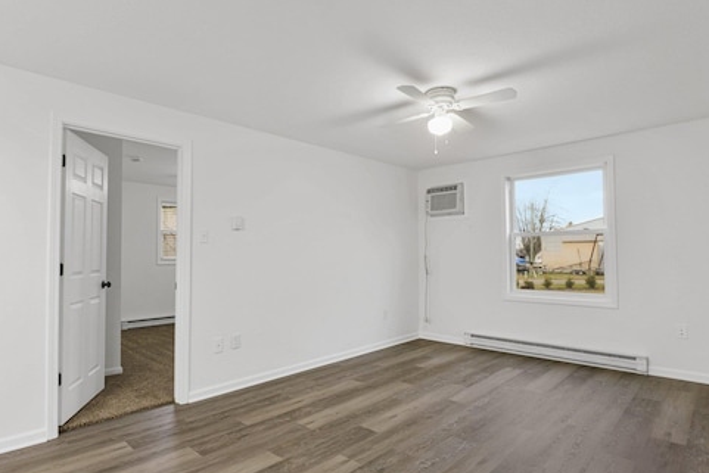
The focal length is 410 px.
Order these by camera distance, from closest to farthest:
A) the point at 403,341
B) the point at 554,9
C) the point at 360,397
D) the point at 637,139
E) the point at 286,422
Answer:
the point at 554,9 → the point at 286,422 → the point at 360,397 → the point at 637,139 → the point at 403,341

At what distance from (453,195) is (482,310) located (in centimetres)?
153

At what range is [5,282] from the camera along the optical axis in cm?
244

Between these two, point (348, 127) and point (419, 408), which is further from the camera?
point (348, 127)

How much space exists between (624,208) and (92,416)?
511 centimetres

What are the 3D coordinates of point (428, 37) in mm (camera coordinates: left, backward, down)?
(-396, -2352, -1082)

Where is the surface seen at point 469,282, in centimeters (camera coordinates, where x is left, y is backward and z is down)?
(-146, -531, 60)

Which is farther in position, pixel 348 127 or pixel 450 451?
pixel 348 127

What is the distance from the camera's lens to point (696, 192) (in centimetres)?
390

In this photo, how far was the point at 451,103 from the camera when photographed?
10.0 feet

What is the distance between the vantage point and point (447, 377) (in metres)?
3.93

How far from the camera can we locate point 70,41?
230cm

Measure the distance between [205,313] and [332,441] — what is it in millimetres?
1568

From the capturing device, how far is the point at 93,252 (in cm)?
328

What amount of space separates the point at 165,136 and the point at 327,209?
73.8 inches

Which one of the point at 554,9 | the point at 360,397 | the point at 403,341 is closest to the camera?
the point at 554,9

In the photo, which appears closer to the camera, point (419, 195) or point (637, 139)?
point (637, 139)

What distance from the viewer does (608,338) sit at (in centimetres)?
430

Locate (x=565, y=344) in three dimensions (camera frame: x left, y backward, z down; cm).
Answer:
(-231, -455, 120)

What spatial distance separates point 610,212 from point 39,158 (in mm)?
4989

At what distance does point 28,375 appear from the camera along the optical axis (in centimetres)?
248

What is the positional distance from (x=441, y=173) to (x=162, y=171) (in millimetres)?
4092

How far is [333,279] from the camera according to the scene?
15.2 feet
